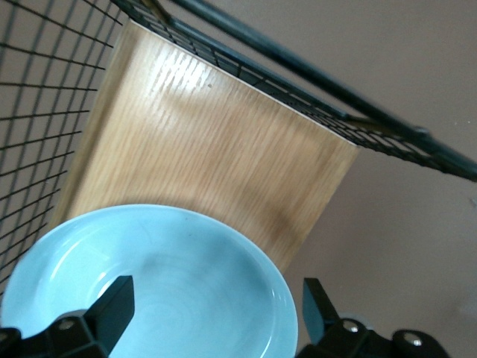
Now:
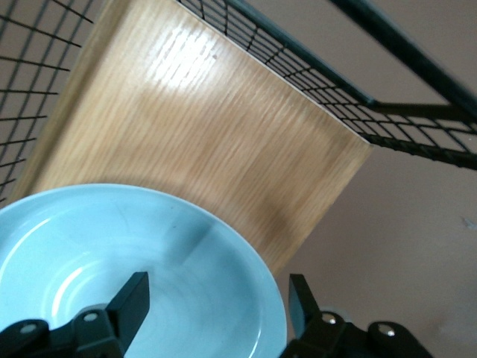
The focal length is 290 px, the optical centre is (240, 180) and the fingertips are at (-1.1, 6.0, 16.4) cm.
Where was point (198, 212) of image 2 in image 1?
[209, 221]
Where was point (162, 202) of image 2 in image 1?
[177, 215]
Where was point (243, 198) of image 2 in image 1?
[247, 204]
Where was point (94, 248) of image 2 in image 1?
[124, 259]
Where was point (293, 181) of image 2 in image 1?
[290, 185]
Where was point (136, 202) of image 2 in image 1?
[155, 217]
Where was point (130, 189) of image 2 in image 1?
[148, 207]
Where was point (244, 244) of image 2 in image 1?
[251, 245]
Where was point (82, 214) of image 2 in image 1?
[111, 231]
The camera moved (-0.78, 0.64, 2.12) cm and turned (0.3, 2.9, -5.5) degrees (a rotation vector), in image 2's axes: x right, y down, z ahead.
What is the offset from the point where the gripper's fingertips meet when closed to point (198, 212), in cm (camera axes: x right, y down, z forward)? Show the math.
Match in image 1: (209, 221)
Lens distortion: small
With the camera's turn undone = (209, 221) rotated by (-0.3, -2.9, 5.5) degrees = (190, 219)
Disparity in x = 190 - 198 = -8 px, too small to triangulate
Estimated depth ≈ 15.1 cm
Right of the camera = (x - centre x) * depth / focal length = (198 - 240) * 15.1 / 290 = -2.2 cm
Down from the camera = (y - centre y) * depth / focal length = (212 - 180) * 15.1 / 290 = 1.7 cm
From the fingertips = (right, down, depth) - fingertips = (-2.2, 1.7, 15.1) - (-1.1, 6.0, 16.4) = (-1.1, -4.3, -1.3) cm
Would the fingertips close on that exact spot? no
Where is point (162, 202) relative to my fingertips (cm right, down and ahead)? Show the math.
Match in image 1: (177, 215)
Lens distortion: small
With the camera's turn undone = (177, 215) rotated by (-0.3, -2.9, 5.5) degrees = (158, 210)
Disparity in y = 210 - 202 = 8 px, too small to triangulate
Estimated depth ≈ 15.0 cm
Right of the camera = (x - centre x) * depth / focal length = (162 - 240) * 15.0 / 290 = -4.0 cm
Down from the camera = (y - centre y) * depth / focal length = (202 - 180) * 15.0 / 290 = 1.1 cm
From the fingertips = (right, down, depth) - fingertips = (-4.0, 1.1, 15.0) - (-1.1, 6.0, 16.4) = (-2.9, -4.9, -1.4) cm
Would the fingertips close on that exact spot? no
